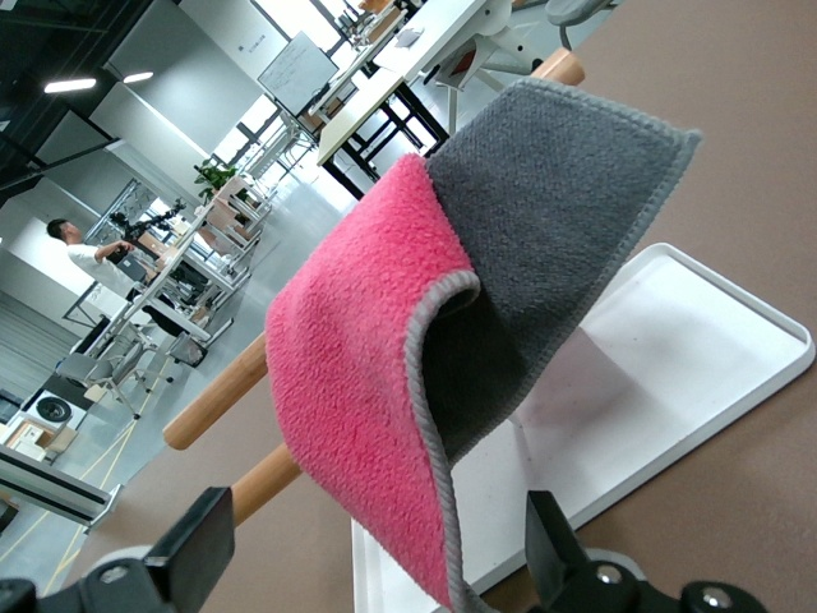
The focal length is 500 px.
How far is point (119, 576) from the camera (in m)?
0.102
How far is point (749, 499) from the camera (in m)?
0.166
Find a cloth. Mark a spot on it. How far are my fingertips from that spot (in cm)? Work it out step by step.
Where the fingertips would meet: pixel (381, 499), depth ≈ 16.4 cm
Cloth: pixel (382, 333), depth ≈ 14.2 cm
Ahead = object depth − fingertip depth = 14.2 − 16.4 = -2.2 cm
Right of the fingertips ≈ 0.2 cm
Down from the fingertips ≈ -5.6 cm
Distance = √(ahead² + right² + down²) = √((-2.2)² + 0.2² + (-5.6)²) = 6.0 cm
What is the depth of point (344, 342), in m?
0.167
